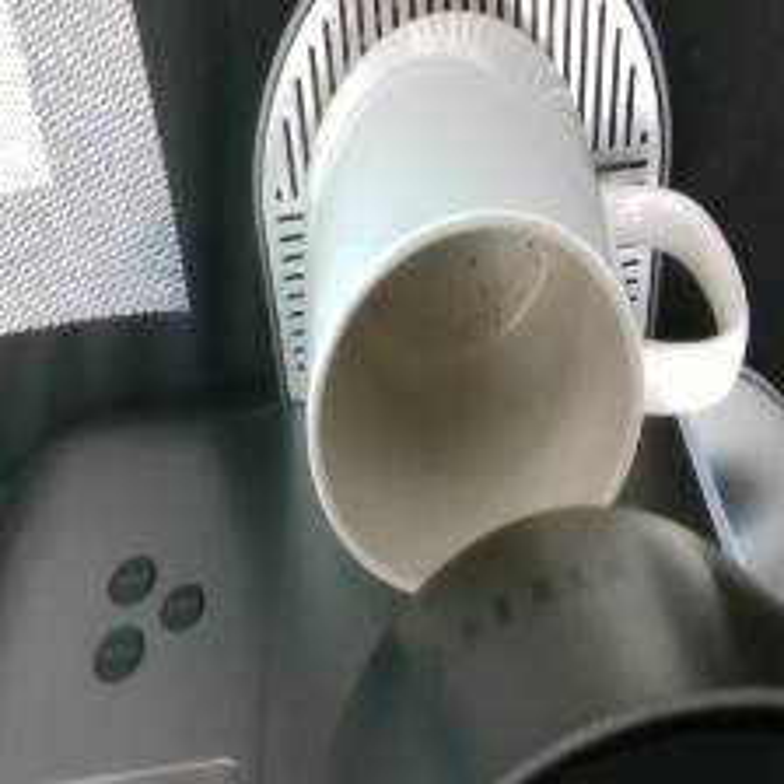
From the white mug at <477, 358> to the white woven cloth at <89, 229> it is 15.4 cm.
